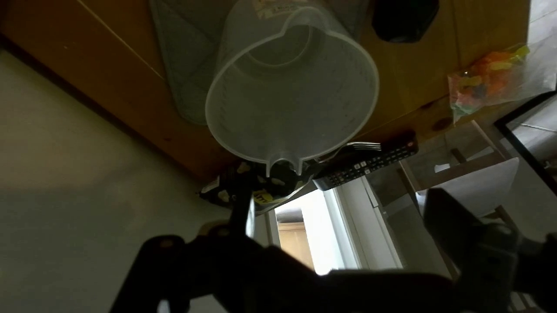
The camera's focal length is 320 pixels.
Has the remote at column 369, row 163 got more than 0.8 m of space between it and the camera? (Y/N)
N

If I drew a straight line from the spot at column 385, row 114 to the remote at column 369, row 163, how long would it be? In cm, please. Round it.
8 cm

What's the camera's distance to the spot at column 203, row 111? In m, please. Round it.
0.38 m

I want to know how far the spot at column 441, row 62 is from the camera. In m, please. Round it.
0.38 m

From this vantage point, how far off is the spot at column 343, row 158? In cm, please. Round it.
49 cm

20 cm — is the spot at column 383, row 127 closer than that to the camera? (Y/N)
N

